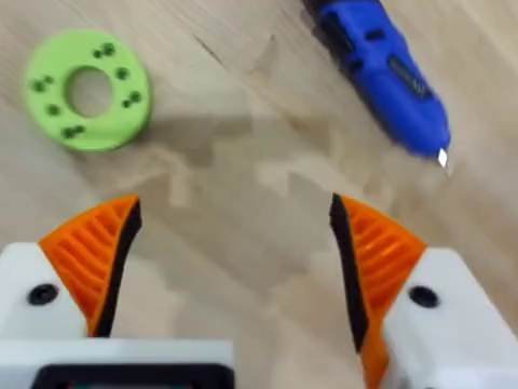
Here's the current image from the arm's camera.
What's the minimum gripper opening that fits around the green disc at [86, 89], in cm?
8.9 cm
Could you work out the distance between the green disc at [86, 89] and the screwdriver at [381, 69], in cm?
22.9 cm
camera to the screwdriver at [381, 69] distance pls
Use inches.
12.0 in
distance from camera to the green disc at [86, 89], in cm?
30.9 cm
